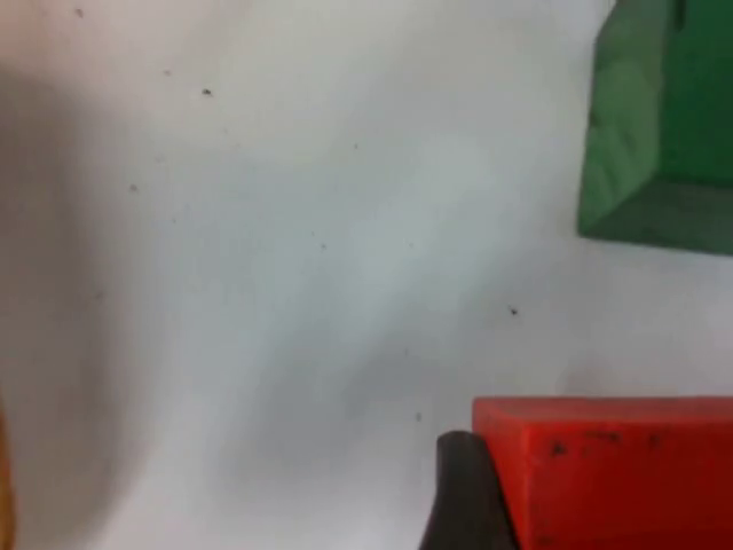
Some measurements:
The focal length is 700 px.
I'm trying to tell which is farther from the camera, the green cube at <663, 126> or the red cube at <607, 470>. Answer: The green cube.
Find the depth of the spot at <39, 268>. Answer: About 165 mm.
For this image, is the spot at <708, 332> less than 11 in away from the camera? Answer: Yes.
